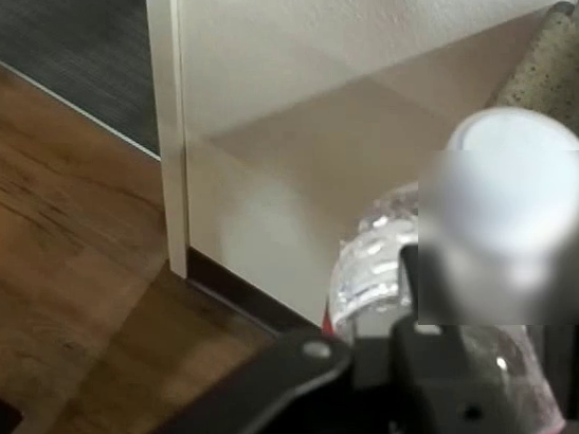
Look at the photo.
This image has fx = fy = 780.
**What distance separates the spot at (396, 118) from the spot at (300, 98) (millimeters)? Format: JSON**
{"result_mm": 122}

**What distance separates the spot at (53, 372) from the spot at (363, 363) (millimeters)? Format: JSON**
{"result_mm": 1227}

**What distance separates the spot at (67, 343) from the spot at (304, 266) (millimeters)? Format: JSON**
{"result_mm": 445}

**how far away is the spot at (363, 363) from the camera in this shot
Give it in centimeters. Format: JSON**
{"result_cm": 12.6}

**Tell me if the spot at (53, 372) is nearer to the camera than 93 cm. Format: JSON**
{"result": false}

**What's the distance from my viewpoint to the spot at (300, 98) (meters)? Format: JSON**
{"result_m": 0.844}

